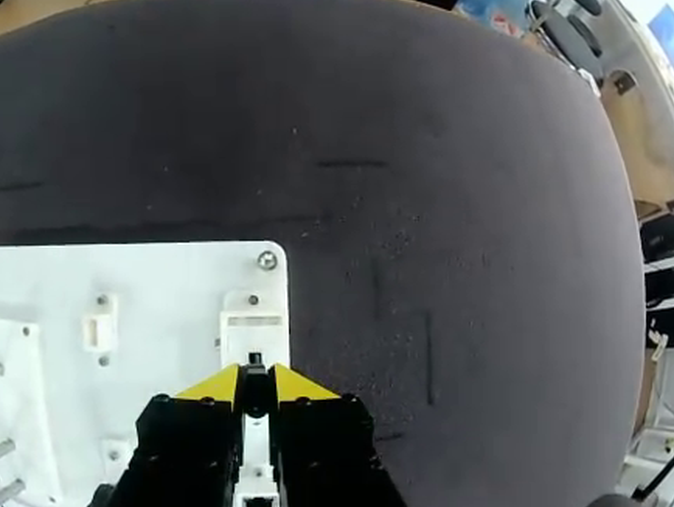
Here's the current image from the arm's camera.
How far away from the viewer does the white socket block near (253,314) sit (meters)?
0.135 meters
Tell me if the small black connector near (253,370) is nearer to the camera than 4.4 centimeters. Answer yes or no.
no
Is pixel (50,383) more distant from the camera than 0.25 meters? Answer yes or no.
no
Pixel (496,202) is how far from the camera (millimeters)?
212 millimeters
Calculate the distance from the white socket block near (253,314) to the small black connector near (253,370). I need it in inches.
1.3 inches
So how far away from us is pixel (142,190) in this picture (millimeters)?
155 millimeters
